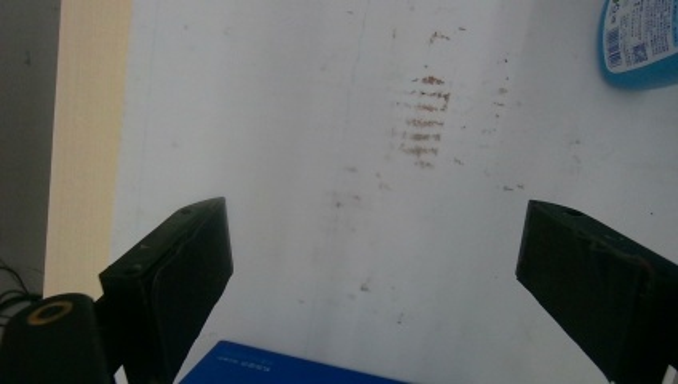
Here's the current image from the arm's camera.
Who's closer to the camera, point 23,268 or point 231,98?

point 231,98

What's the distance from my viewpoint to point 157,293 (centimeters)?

about 6.4cm

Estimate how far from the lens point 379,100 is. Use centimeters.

about 28.1cm

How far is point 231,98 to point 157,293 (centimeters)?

about 26.1cm

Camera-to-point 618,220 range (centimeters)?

about 26.8cm

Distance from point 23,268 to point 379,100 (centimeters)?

about 147.0cm

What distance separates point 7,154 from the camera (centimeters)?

about 113.9cm

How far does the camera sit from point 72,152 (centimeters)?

about 34.2cm

